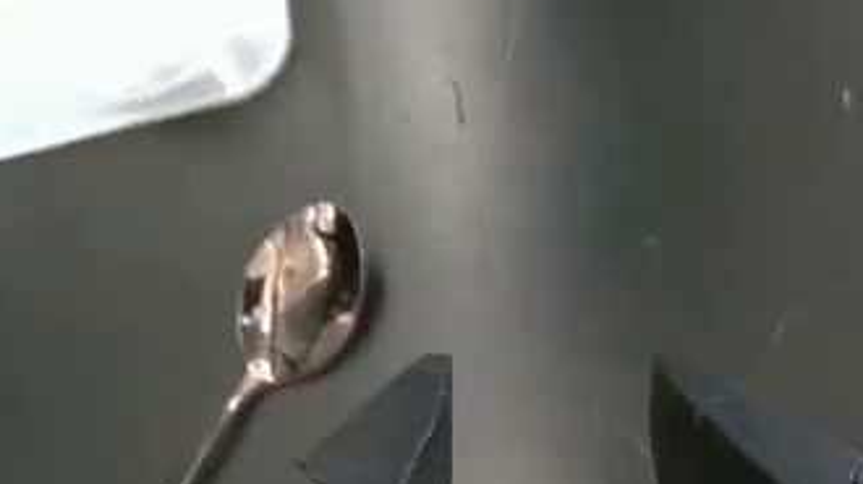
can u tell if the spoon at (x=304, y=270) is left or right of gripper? The answer is left.
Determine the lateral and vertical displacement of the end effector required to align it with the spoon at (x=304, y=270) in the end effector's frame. Move the gripper 6.2 cm left and 3.3 cm down.
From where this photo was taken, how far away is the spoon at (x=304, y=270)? About 24.0 cm.
